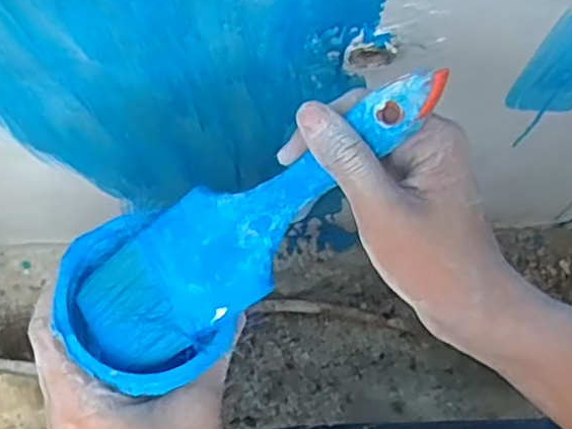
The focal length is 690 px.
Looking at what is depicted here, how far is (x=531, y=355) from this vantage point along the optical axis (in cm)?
30.4

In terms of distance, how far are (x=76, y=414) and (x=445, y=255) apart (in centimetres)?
18.3

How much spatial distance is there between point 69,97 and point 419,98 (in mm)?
328

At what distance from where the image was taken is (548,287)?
0.944 metres

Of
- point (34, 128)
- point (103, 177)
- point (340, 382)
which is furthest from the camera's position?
point (340, 382)

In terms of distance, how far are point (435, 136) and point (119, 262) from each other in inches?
6.57

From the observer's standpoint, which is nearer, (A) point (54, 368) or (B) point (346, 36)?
(A) point (54, 368)

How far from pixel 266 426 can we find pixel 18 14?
642mm

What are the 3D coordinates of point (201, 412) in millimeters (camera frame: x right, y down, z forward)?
(-41, 96, 335)

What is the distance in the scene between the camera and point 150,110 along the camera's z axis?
560 mm

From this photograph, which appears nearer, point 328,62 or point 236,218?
point 236,218

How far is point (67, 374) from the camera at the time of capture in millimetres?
324

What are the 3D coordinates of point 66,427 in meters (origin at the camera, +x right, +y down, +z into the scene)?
(-0.102, 0.099, 0.319)

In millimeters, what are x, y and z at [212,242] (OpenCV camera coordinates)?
(-36, 14, 331)

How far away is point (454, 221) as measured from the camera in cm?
29.8

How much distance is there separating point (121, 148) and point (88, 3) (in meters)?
0.218

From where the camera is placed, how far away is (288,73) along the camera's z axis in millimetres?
514

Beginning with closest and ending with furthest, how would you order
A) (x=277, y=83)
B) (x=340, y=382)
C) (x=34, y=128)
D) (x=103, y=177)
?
1. (x=277, y=83)
2. (x=34, y=128)
3. (x=103, y=177)
4. (x=340, y=382)

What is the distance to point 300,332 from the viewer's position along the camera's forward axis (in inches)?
36.77

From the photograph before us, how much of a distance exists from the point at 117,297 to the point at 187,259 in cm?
4.2

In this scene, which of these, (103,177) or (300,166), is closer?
(300,166)

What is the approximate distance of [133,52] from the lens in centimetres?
47.6

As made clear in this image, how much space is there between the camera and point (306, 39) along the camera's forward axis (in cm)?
47.1
